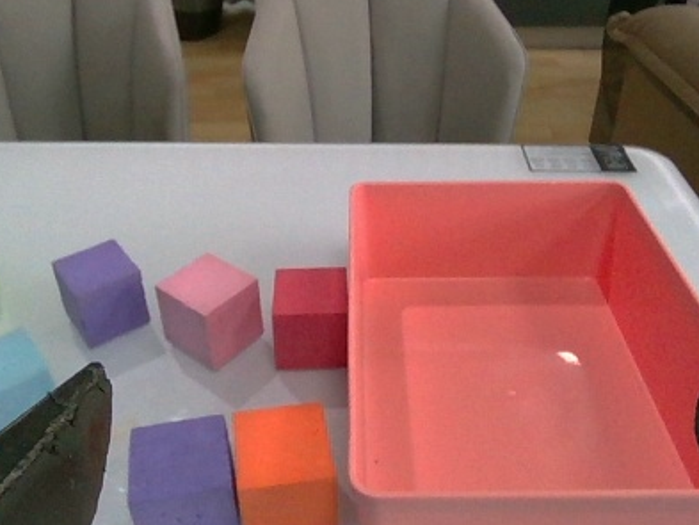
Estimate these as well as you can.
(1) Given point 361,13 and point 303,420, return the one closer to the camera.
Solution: Point 303,420.
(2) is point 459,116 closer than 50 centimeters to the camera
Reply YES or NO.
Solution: NO.
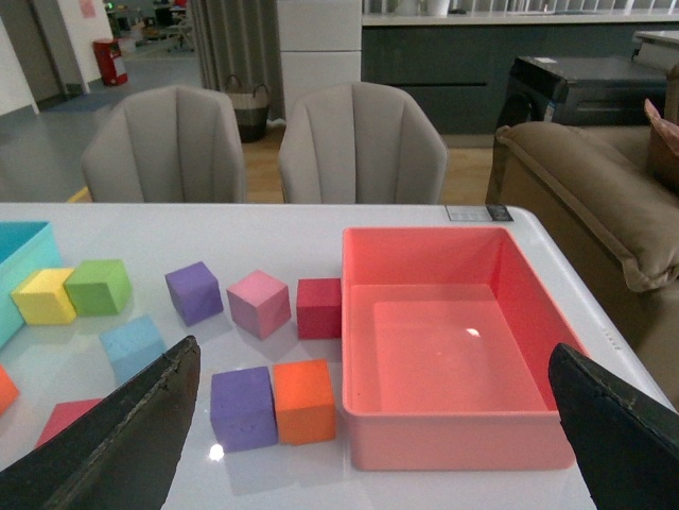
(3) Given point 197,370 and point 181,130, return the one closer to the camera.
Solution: Point 197,370.
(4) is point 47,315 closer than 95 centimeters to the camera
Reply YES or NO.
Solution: YES.
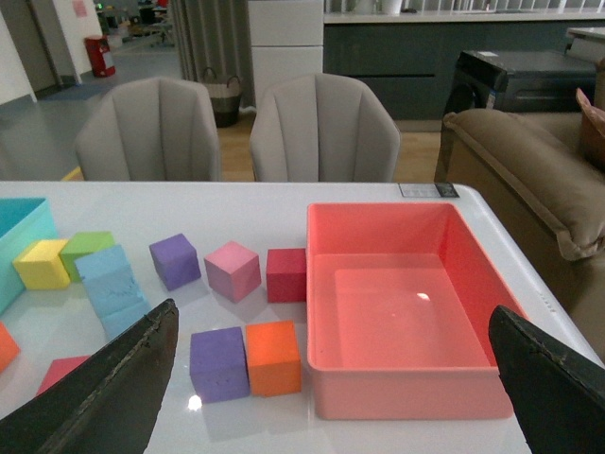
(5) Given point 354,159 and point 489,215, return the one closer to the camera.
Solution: Point 489,215.
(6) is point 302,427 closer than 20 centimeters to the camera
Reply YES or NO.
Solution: NO.
